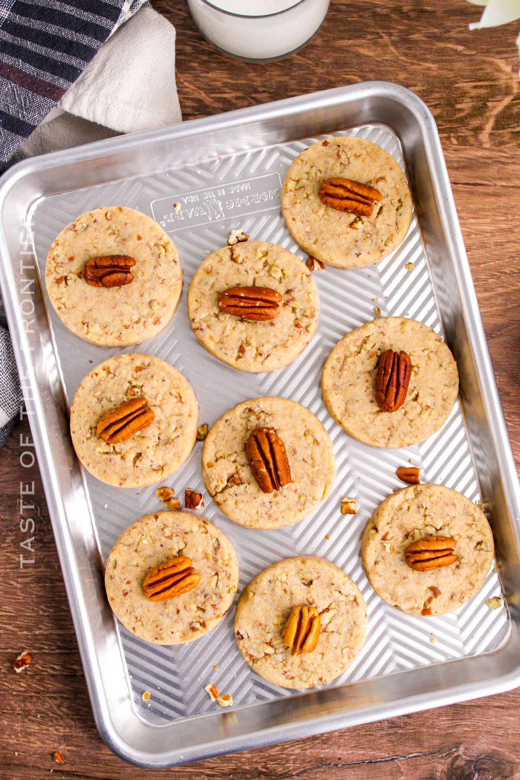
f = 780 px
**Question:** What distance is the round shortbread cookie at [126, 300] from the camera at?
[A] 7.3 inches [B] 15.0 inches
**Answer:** B

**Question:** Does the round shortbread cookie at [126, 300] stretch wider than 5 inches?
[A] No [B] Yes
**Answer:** A

